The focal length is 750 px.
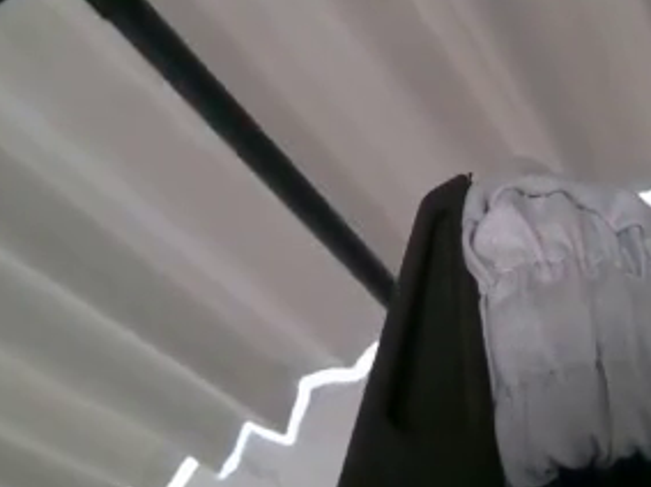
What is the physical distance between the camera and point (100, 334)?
1.430 meters

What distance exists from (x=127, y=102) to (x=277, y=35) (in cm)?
23.7

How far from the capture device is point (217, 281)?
4.551ft

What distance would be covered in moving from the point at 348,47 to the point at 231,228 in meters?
0.381

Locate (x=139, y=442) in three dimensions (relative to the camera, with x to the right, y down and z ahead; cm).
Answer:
(-38.4, 41.9, 163.8)

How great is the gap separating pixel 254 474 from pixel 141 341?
0.401 metres

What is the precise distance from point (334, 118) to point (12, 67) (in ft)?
1.518

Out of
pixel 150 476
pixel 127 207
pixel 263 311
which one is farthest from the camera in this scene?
pixel 150 476

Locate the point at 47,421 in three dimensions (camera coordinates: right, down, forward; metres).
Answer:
(-0.541, 0.352, 1.555)

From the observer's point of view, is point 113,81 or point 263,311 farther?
point 263,311

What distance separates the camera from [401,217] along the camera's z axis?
4.377 ft

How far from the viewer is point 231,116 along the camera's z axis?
0.442 metres

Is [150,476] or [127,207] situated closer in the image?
[127,207]

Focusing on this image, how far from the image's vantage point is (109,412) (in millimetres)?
1553

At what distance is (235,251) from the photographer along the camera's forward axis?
134.1 cm

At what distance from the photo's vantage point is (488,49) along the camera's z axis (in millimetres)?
1126

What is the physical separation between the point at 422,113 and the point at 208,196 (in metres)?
0.375

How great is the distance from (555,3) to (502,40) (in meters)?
0.097

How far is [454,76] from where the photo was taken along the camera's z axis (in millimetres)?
1167

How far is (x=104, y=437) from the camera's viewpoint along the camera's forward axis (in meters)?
1.612

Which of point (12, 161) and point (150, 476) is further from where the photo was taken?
point (150, 476)

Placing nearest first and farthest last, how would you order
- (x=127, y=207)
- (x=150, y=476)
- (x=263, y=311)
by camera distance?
(x=127, y=207)
(x=263, y=311)
(x=150, y=476)

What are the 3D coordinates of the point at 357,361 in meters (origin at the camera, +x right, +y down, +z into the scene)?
(0.074, 0.249, 1.578)
